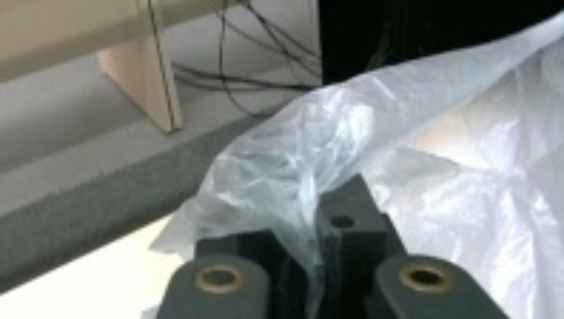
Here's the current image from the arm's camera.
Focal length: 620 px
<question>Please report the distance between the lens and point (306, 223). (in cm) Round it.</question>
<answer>Depth: 9 centimetres.</answer>
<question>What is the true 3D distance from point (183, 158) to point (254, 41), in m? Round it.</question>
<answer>Close to 0.58 metres.</answer>
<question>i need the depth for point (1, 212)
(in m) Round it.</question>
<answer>Looks like 1.64 metres.</answer>
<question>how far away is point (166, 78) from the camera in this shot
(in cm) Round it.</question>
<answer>179 centimetres from the camera.</answer>
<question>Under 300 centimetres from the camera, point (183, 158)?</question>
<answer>yes</answer>
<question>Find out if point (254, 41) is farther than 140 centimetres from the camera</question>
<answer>yes</answer>
